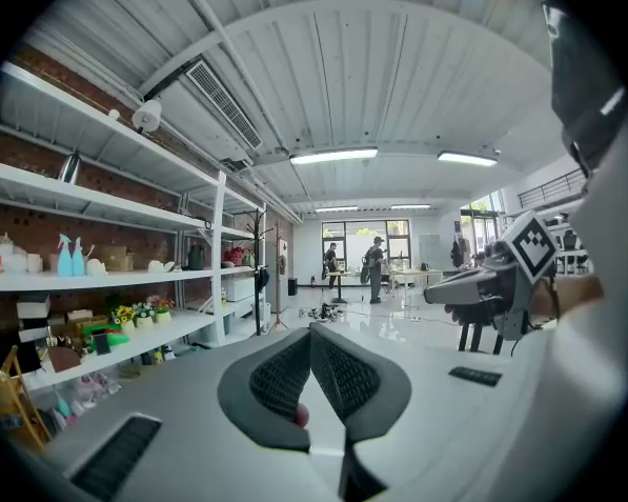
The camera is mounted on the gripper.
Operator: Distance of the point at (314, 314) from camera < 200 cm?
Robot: No
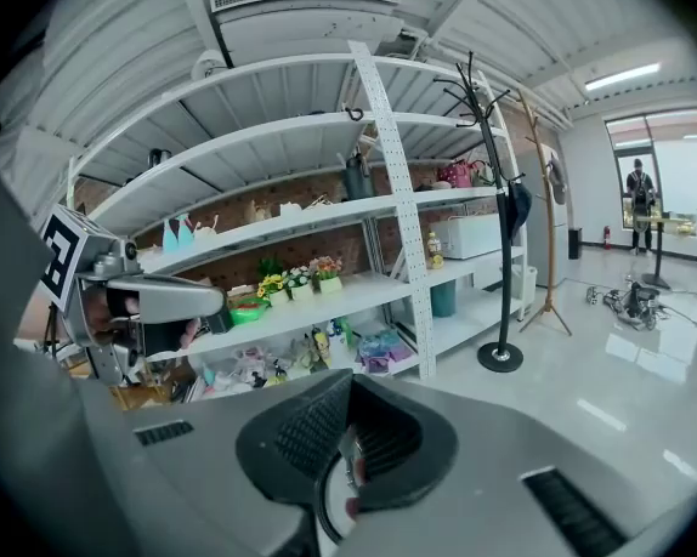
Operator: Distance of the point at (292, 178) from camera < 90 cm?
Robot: No
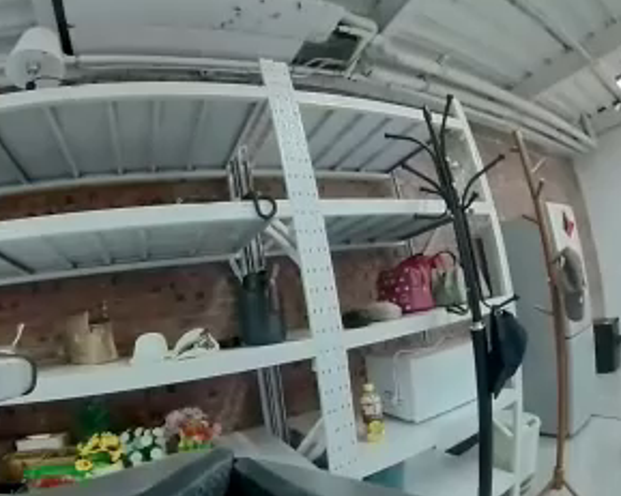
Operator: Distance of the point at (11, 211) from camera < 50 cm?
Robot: No
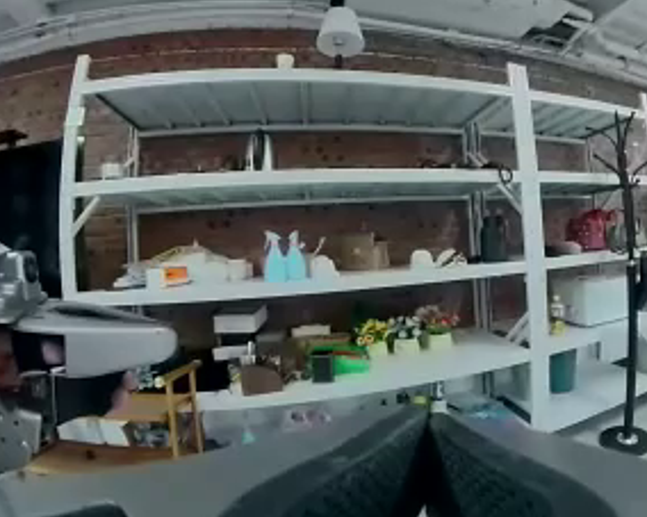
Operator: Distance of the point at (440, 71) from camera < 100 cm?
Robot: No
